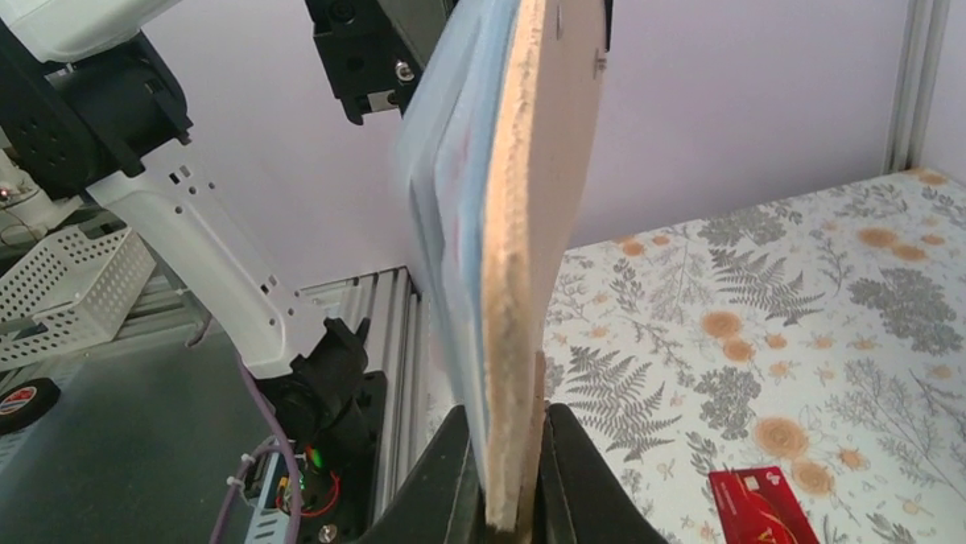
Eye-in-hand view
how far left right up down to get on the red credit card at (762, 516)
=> Right by 188 mm, then down by 311 mm
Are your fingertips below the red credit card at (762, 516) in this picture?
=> No
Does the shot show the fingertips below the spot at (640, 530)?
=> No
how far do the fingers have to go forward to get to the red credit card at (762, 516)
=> Approx. 230 mm
